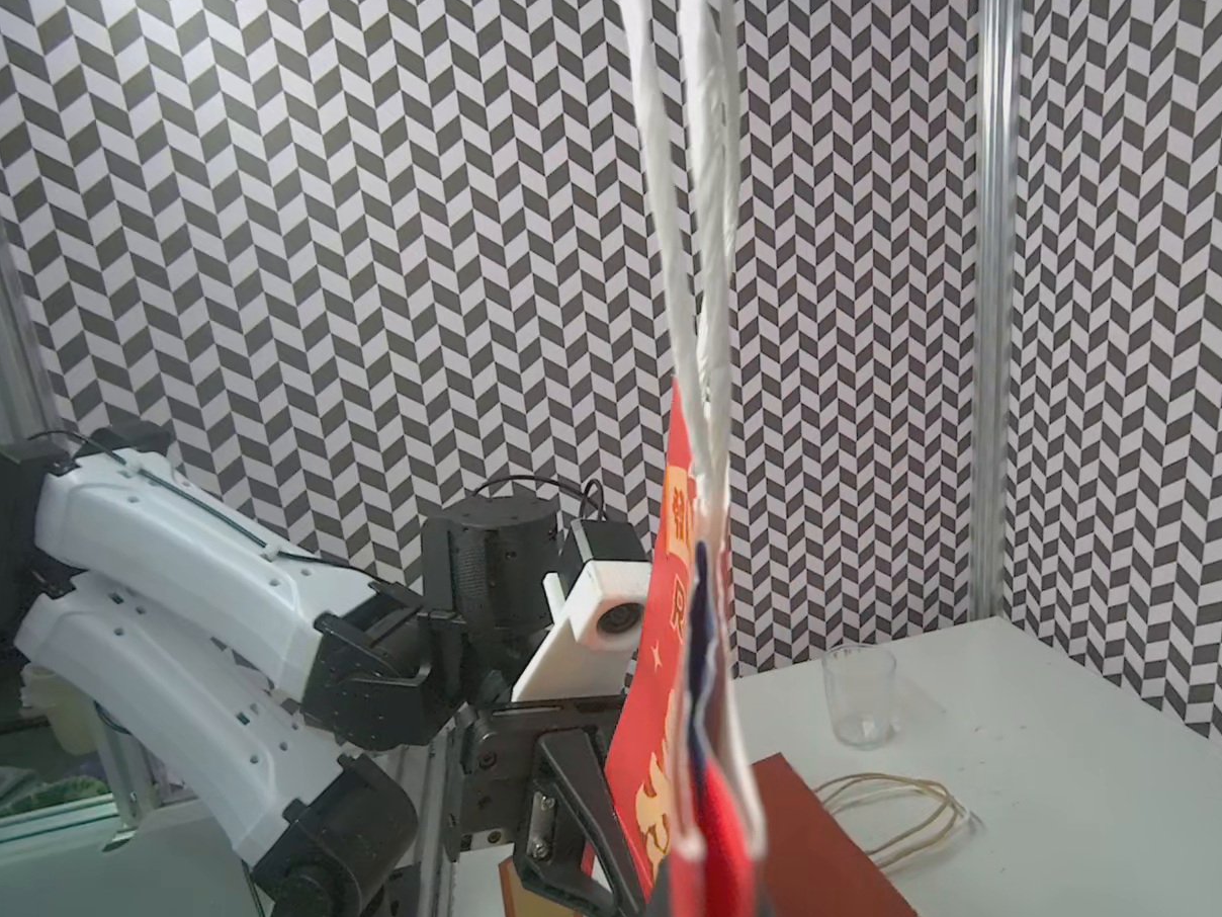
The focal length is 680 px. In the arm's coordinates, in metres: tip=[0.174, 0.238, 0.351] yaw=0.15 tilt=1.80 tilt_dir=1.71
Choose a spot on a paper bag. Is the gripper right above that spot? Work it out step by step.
Paper bag: pixel (709, 829)
Where the gripper would land: (693, 877)
Gap right in the picture ≈ 0.002 m
Gap up in the picture ≈ -0.015 m (as if seen from straight overhead; perspective puts the point's pixel above the landing spot)
Picture right, in the arm's axes = (cos(yaw), sin(yaw)) = (cos(0.15), sin(0.15)) = (0.989, 0.149)
Picture up, in the arm's axes = (-sin(yaw), cos(yaw)) = (-0.149, 0.989)
Move = gap right * picture right + gap up * picture up = 0.002 * (0.989, 0.149) + (-0.015) * (-0.149, 0.989) = (0.004, -0.015) m
Goal = tip + move = (0.174, 0.238) + (0.004, -0.015) = (0.178, 0.223) m
Length of the move = sqrt(0.004^2 + (-0.015)^2) = 0.016 m
Lined up (within 0.02 m)? 0.016 < 0.02, so yes
